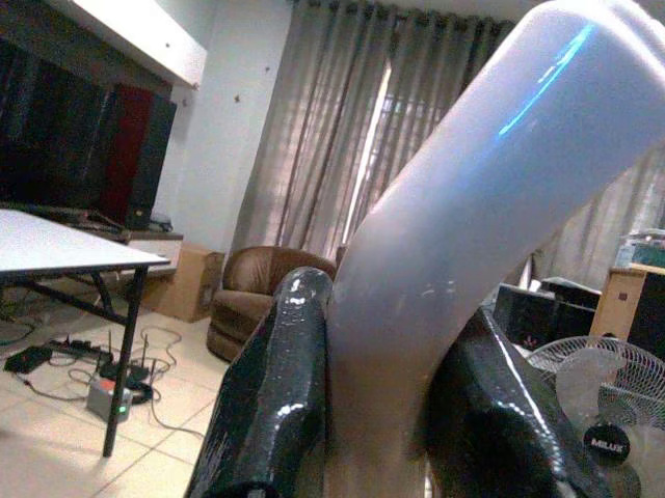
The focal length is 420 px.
Give me the depth of point 345,423.
=> I'd estimate 6.9 centimetres.
Give me the depth of point 371,402.
=> I'd estimate 6.7 centimetres.
Give me the depth of point 295,302.
=> I'd estimate 6.8 centimetres.
Give me the depth of point 321,347.
=> I'd estimate 6.2 centimetres.
Give me the depth of point 409,400.
=> I'd estimate 6.7 centimetres.
Give me the depth of point 362,459.
=> I'd estimate 7.2 centimetres.
Depth of point 364,440 from the viewer?
=> Roughly 7.0 centimetres.
